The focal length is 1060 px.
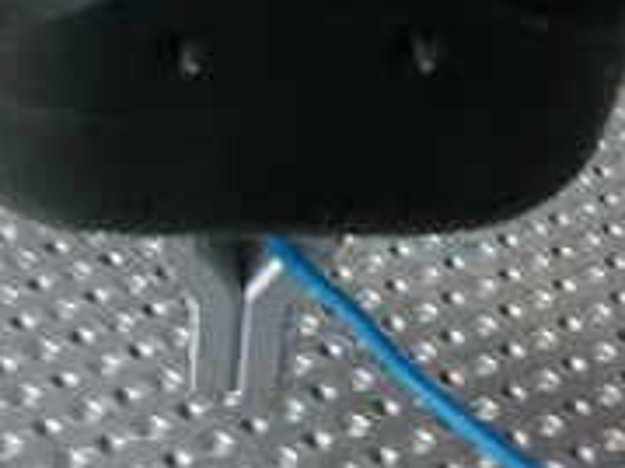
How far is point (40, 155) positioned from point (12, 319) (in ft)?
0.866

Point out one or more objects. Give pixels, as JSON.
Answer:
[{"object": "blue cable", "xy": [487, 452]}]

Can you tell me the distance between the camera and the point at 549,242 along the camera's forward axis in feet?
1.402

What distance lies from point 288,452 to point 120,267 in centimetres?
9.3

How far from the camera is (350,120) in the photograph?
0.284 ft

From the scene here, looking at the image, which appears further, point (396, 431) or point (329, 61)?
point (396, 431)

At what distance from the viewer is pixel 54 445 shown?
302mm

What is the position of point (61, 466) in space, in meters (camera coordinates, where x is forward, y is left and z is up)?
(0.300, 0.073, -0.068)

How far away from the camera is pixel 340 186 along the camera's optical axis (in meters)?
0.092

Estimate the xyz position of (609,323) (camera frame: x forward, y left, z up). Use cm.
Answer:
(39.7, -10.4, -3.2)

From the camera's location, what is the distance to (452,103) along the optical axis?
0.285 ft

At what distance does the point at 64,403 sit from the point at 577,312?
0.622 ft

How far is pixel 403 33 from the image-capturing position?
0.082 metres

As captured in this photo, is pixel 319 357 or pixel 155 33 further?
pixel 319 357

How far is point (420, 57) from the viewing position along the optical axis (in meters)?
0.083

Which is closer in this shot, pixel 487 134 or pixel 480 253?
pixel 487 134

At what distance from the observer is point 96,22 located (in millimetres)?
77
